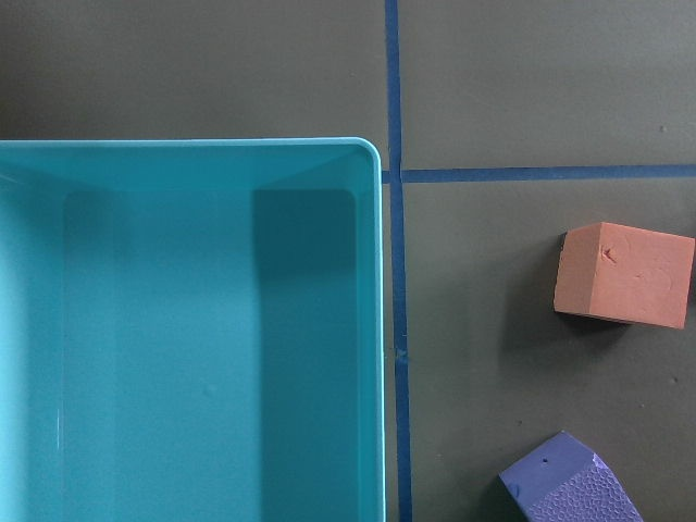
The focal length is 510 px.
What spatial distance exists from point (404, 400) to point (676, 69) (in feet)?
1.085

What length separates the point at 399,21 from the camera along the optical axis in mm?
385

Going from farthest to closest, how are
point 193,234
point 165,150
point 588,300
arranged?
point 193,234
point 588,300
point 165,150

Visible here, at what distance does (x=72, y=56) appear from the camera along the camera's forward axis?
379 millimetres

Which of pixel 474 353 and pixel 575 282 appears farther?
pixel 474 353

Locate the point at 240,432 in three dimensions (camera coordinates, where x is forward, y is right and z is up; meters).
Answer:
(0.371, -0.079, -0.123)

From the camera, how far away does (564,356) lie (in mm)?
380

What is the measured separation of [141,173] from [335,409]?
0.700 feet

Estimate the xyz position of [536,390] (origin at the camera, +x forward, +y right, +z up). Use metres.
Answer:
(0.379, 0.141, -0.095)

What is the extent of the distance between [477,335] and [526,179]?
0.405ft

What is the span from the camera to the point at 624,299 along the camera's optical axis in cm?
32.4

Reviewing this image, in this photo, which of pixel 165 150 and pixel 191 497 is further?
pixel 191 497

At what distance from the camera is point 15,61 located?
378 mm

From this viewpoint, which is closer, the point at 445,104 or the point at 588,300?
the point at 588,300

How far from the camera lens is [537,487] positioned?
13.23 inches

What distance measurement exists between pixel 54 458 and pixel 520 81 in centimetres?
44.4

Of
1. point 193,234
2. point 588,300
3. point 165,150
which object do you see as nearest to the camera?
point 165,150

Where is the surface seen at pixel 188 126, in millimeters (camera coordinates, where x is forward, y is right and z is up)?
(379, -120, 103)

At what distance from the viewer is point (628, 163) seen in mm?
386

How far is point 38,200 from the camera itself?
35.3 centimetres

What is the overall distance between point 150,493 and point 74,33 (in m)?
0.347

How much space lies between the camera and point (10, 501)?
0.332 m

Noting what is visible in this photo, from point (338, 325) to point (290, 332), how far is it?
36 mm
